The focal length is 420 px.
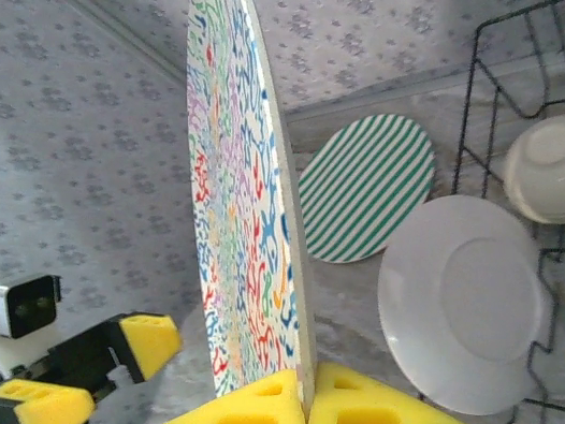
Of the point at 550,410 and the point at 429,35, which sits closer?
the point at 550,410

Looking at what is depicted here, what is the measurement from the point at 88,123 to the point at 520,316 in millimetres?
734

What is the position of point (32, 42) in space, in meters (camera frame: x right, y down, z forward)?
(-0.407, -0.277, 0.708)

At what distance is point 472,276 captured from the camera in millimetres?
368

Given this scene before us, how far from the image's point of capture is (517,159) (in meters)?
0.414

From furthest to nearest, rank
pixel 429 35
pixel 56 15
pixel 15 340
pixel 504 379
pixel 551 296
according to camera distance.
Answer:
1. pixel 56 15
2. pixel 429 35
3. pixel 551 296
4. pixel 504 379
5. pixel 15 340

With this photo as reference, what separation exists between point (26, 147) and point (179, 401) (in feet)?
1.630

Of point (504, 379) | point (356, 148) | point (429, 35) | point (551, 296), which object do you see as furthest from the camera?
point (356, 148)

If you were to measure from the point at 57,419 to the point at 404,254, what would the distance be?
282 mm

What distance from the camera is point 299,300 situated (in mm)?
77

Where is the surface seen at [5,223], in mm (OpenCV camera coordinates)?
(-436, 19, 676)

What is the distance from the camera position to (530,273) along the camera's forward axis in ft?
1.251

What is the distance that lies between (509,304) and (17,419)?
0.383 m

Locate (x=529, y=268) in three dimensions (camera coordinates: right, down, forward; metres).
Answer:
(0.233, 0.054, 0.383)

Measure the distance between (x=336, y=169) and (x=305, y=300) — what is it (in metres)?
0.633

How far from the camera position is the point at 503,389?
34.7 cm

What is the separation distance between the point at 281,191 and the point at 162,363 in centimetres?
33.0

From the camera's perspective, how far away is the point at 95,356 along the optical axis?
0.363 metres

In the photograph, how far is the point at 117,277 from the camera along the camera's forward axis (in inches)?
31.26

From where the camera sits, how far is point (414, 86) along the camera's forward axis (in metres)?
0.678

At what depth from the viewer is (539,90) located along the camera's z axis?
20.48 inches

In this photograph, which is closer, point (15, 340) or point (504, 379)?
point (15, 340)
